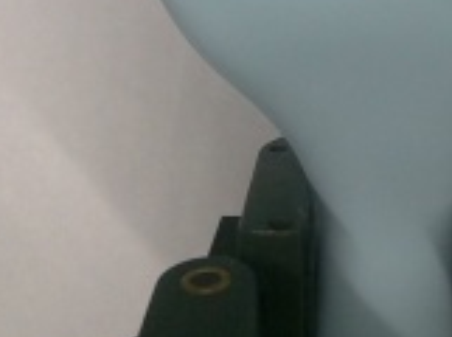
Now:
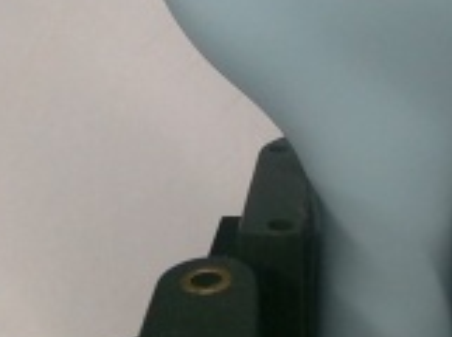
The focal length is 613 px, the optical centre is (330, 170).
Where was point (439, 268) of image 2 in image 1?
moved
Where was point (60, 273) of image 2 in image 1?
out of view
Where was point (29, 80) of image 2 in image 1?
out of view
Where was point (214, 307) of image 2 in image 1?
on the gripper
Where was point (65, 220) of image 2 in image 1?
out of view
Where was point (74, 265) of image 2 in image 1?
out of view
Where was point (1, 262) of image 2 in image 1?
out of view
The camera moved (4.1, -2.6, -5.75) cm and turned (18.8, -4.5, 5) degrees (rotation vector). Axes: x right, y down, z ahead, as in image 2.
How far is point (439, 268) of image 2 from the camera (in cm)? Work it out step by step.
Match in image 1: it moved, so can't triangulate
Depth ≈ 8.9 cm
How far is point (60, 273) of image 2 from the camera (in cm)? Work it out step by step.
Match in image 1: out of view, so can't triangulate
Depth ≈ 23.7 cm
